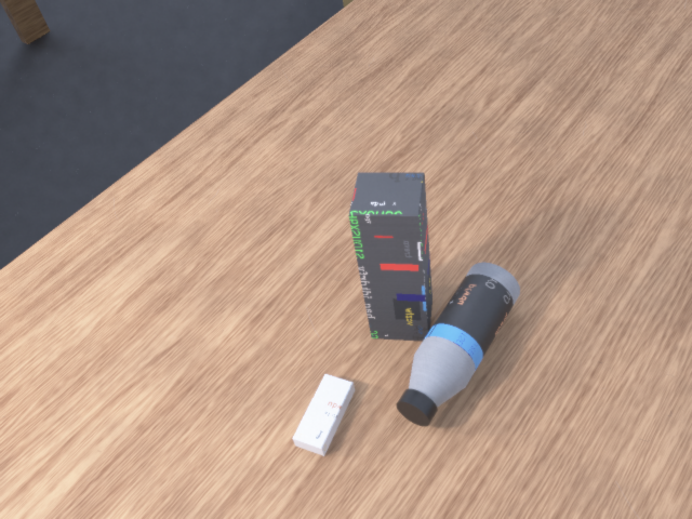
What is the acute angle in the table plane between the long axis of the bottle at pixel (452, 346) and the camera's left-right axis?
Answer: 57 deg
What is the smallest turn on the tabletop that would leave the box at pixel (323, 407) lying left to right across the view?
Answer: 66 deg
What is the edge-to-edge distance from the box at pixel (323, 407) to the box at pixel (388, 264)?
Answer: 2 inches
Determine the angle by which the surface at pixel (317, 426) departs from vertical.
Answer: 90 deg
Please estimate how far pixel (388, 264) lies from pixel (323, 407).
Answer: 5 inches
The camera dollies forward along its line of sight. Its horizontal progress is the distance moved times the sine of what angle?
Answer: 42 deg
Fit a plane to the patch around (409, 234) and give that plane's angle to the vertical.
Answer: 0 deg
